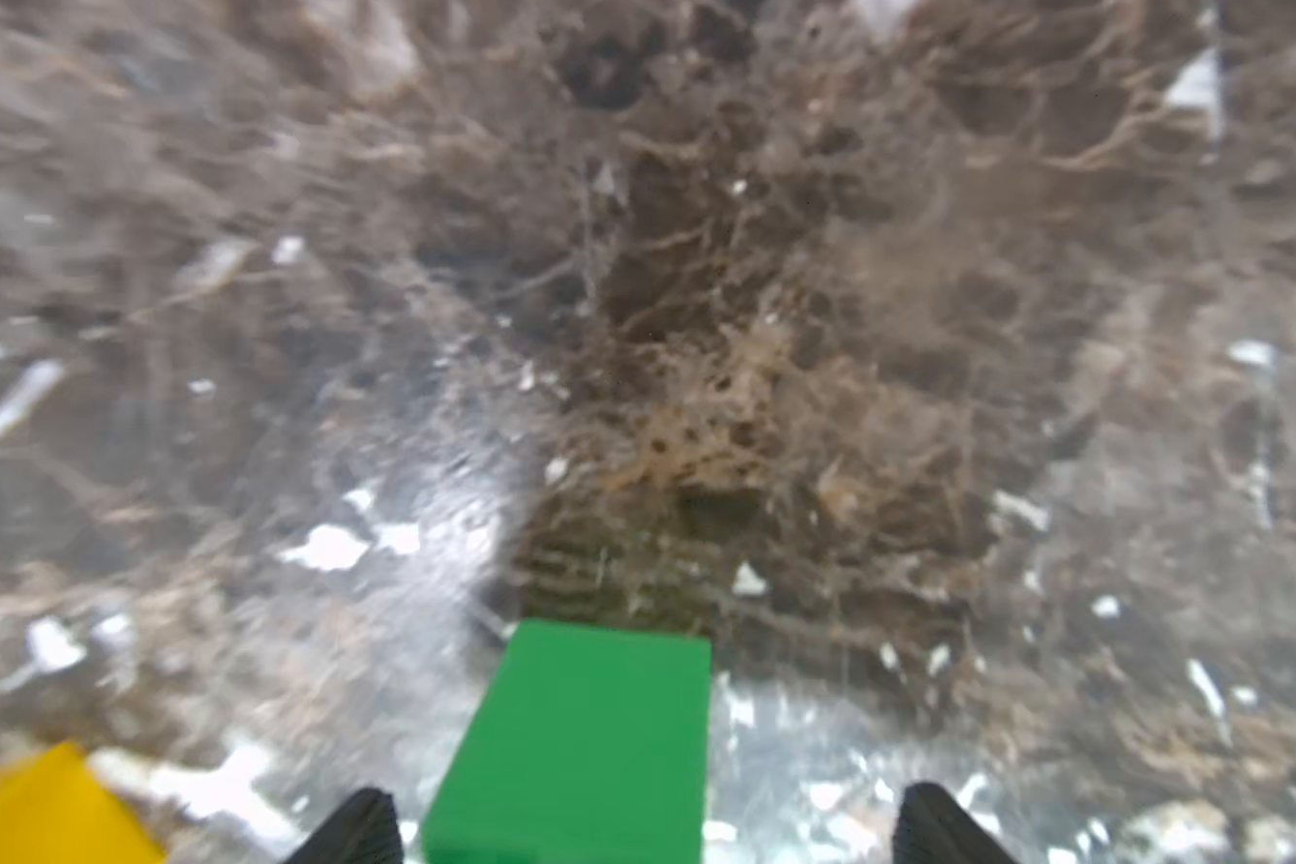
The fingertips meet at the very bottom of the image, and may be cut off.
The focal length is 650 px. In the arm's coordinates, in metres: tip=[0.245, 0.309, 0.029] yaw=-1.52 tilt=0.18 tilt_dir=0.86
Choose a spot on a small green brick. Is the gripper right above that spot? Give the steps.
Small green brick: pixel (578, 759)
Spot straight below the gripper: (653, 821)
Error right in the image ≈ -0.009 m
Error up in the image ≈ 0.017 m
Image right, in the arm's axes = (cos(yaw), sin(yaw)) = (cos(-1.52), sin(-1.52)) = (0.051, -0.999)
Image up, in the arm's axes = (-sin(yaw), cos(yaw)) = (0.999, 0.051)
Move = error right * image right + error up * image up = -0.009 * (0.051, -0.999) + 0.017 * (0.999, 0.051) = (0.017, 0.010) m
New position = tip + move = (0.245, 0.309) + (0.017, 0.010) = (0.262, 0.319) m
Length of the move = sqrt(0.017^2 + 0.010^2) = 0.01972 m
Lined up (within 0.02 m)? 0.01972 < 0.02, so yes
